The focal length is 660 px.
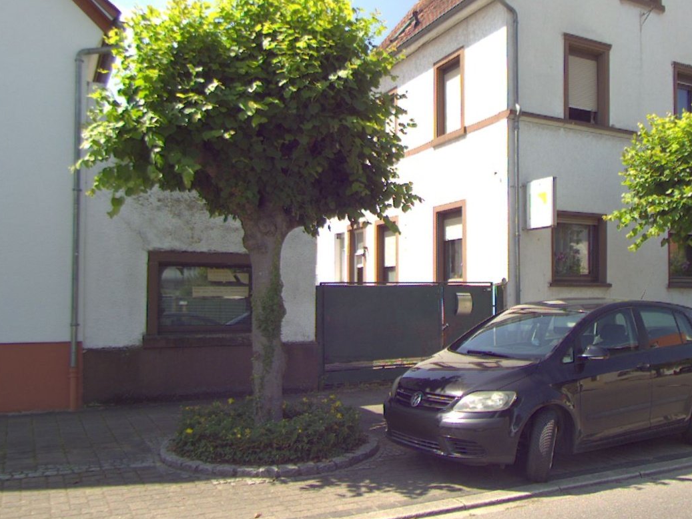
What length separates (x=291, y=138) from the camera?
272 inches

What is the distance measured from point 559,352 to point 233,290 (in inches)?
230

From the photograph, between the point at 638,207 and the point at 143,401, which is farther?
the point at 638,207

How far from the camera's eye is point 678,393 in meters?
6.83

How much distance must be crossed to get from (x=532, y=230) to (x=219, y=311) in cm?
639

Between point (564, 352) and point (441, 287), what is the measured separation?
6148 millimetres

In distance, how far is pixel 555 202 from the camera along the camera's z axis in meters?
13.2

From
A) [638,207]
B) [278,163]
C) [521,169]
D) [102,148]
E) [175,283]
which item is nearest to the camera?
[102,148]

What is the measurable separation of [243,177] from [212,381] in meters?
4.14

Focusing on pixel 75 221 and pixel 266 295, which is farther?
pixel 75 221

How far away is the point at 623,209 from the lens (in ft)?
38.0

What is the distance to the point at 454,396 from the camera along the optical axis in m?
5.54

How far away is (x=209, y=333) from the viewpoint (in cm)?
993

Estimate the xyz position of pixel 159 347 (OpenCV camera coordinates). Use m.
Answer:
(-2.71, 1.24, 9.63)

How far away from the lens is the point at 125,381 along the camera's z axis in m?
9.38

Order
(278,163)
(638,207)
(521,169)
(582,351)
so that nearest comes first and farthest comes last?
(582,351), (278,163), (638,207), (521,169)

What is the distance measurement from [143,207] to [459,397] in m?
5.96

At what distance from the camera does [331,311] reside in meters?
11.1

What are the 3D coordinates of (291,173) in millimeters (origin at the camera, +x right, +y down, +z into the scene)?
(-571, -866, 7016)

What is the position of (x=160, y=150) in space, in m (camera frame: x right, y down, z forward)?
(-1.70, -0.96, 6.17)

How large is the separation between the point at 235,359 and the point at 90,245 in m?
2.63

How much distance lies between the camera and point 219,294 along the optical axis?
1041cm

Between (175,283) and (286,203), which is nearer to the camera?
(286,203)
